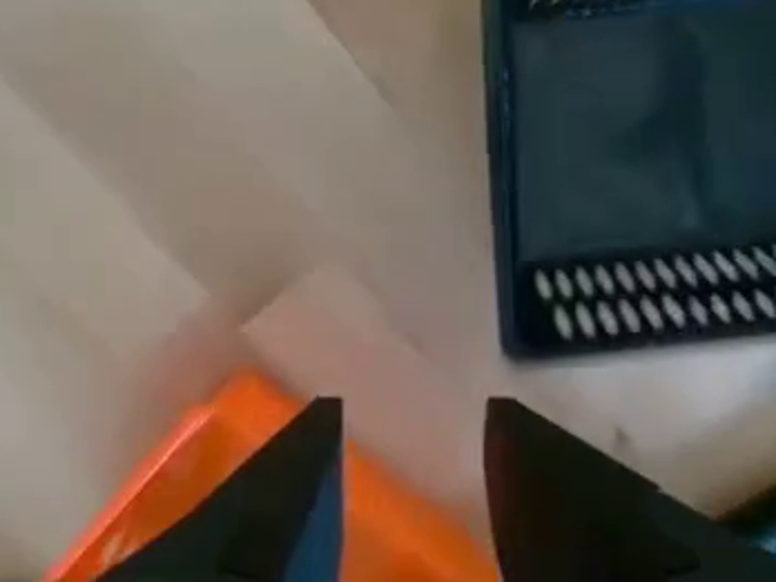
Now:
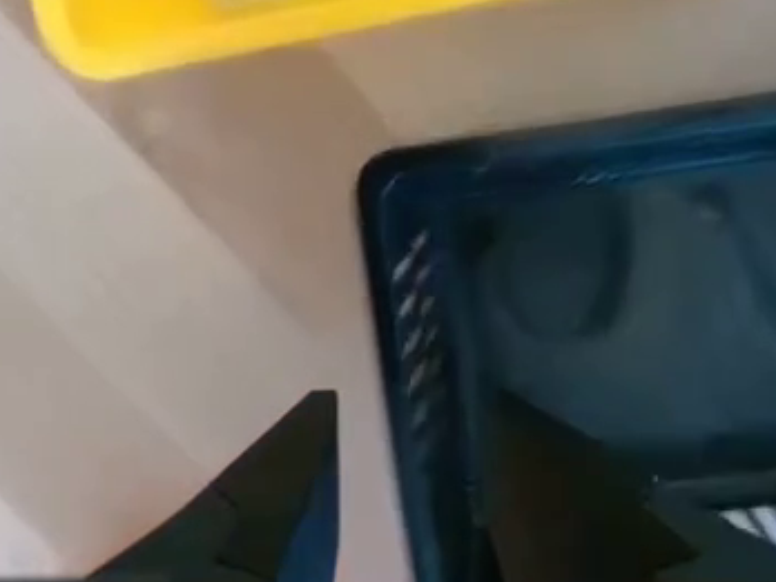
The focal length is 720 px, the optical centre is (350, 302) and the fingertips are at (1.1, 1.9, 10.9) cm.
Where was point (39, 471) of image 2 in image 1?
[201, 234]
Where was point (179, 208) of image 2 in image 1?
[313, 18]
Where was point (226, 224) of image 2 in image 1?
[350, 35]
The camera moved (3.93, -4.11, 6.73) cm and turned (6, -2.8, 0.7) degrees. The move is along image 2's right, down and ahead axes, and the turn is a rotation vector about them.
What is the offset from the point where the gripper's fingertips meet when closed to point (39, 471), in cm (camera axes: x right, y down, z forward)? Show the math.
Same point in image 1: (201, 234)
Lens distortion: small
Without the rotation = (201, 234) rotated by (-6, 2.8, -0.7) degrees = (238, 311)
Disparity in x = 238 - 39 = 199 px
Pixels from centre = 238 - 350 = -112 px
Depth = (focal length * move right - pixels from centre * move ahead) / disparity = (720 * 3.93 - (-112) * 6.73) / 199 = (2829.6 - (-753.76)) / 199 = 3583.36 / 199 = 18.0 cm
Right of the camera = (x - centre x) * depth / focal length = (39 - 350) * 18.0 / 720 = -7.8 cm
Down from the camera = (y - centre y) * depth / focal length = (471 - 302) * 18.0 / 720 = 4.2 cm
Offset = (right, down, depth) - fingertips = (-7.8, 4.2, 18.0) - (1.1, 1.9, 10.9) = (-8.9, 2.3, 7.1) cm
Is that point where the fingertips would close? no
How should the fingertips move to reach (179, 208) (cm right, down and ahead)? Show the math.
Same point in image 1: (313, 18)
Lens distortion: small
Without the rotation = (313, 18) rotated by (-6, 2.8, -0.7) degrees = (346, 103)
Disparity in x = 346 - 179 = 167 px
Pixels from centre = 346 - 350 = -4 px
Depth = (focal length * move right - pixels from centre * move ahead) / disparity = (720 * 3.93 - (-4) * 6.73) / 167 = (2829.6 - (-26.92)) / 167 = 2856.52 / 167 = 17.1 cm
Right of the camera = (x - centre x) * depth / focal length = (179 - 350) * 17.1 / 720 = -4.1 cm
Down from the camera = (y - centre y) * depth / focal length = (208 - 302) * 17.1 / 720 = -2.2 cm
Offset = (right, down, depth) - fingertips = (-4.1, -2.2, 17.1) - (1.1, 1.9, 10.9) = (-5.2, -4.1, 6.2) cm
Is that point where the fingertips would close? no
